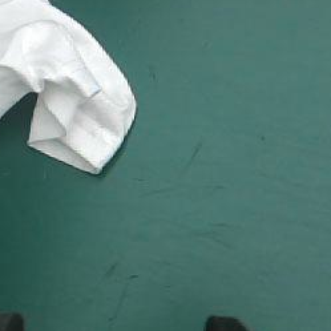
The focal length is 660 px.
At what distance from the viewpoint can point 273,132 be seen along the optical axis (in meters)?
0.381

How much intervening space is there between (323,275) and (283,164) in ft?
0.212

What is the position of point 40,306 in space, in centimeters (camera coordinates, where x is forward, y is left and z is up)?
(35.7, 6.9, -7.8)

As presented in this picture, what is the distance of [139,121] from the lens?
1.264 feet

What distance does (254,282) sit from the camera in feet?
1.173

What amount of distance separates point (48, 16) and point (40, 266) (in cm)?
14.5

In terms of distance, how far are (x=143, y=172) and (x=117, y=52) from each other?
3.03 inches

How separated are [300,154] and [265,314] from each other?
0.298 ft

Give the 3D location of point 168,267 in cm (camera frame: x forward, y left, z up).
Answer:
(36.1, -0.1, -5.6)

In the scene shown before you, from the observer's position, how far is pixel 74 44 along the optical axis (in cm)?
38.6

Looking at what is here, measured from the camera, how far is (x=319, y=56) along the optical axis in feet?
1.286

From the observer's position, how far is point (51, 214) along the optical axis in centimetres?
37.1

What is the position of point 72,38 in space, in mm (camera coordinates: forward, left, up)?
(384, 54, 75)

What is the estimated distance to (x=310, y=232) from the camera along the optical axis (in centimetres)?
36.4

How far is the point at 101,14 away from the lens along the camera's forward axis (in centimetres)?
40.5

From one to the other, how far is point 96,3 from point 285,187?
160mm

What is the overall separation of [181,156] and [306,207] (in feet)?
0.244

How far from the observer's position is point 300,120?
1.253ft
